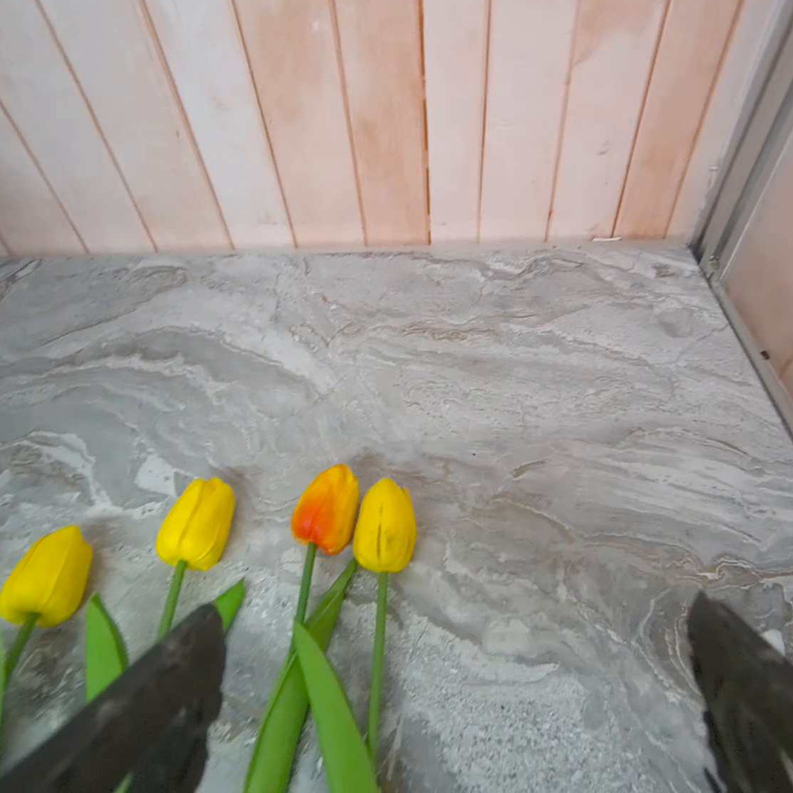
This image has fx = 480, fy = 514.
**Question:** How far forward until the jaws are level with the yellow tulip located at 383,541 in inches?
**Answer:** 4.8 inches

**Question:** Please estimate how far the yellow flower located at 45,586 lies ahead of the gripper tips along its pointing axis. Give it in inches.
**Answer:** 4.1 inches

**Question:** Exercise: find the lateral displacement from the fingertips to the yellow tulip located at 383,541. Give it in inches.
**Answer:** Left 1.7 inches

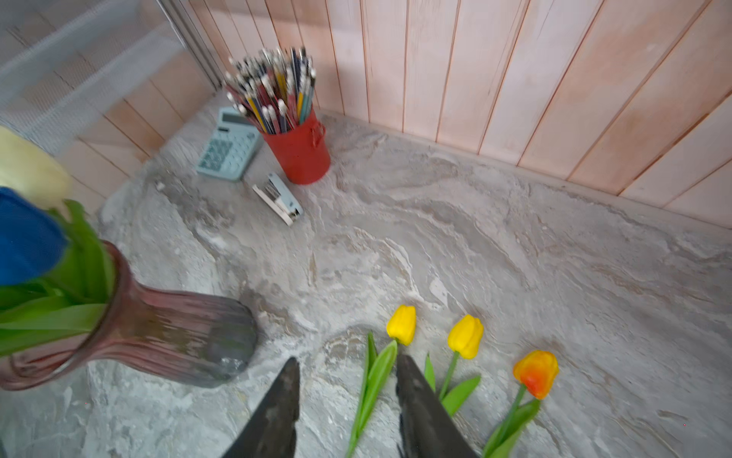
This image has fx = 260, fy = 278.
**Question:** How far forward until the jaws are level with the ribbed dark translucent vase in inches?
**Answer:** 4.6 inches

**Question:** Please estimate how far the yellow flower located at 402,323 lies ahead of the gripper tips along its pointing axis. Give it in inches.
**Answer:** 6.5 inches

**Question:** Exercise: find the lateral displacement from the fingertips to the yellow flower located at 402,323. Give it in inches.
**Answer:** Right 2.4 inches

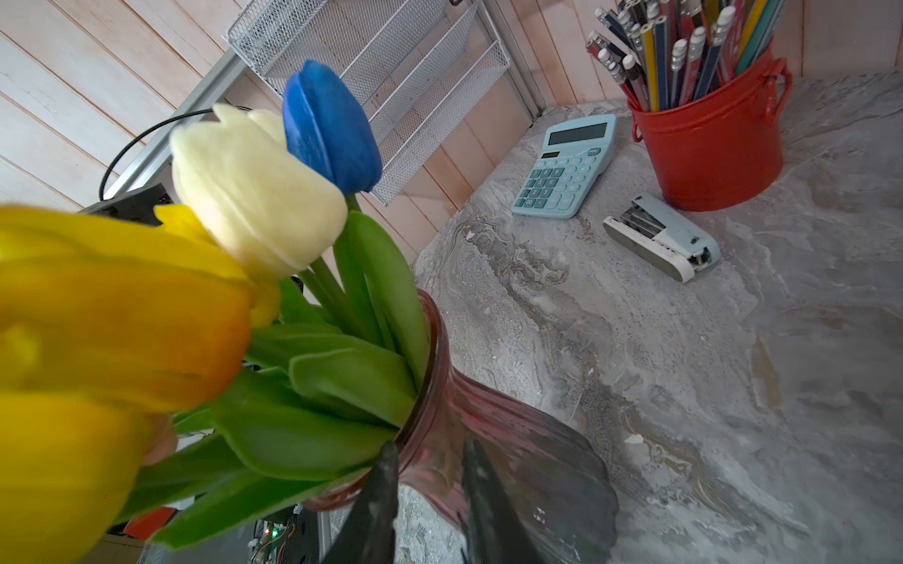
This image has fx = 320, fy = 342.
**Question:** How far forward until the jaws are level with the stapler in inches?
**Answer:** 9.5 inches

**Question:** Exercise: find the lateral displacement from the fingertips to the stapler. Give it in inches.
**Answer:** Right 8.5 inches

